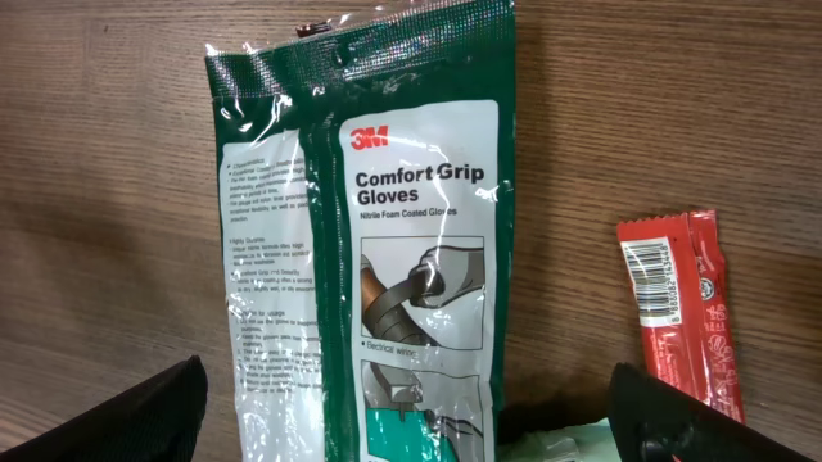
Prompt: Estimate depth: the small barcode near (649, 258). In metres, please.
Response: It's 0.152m away.

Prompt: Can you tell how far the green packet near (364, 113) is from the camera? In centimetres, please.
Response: 16.0cm, roughly.

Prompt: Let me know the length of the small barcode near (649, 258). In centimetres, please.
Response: Maybe 3.1cm.

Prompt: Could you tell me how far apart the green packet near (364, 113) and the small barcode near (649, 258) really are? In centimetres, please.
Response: Around 11.9cm.

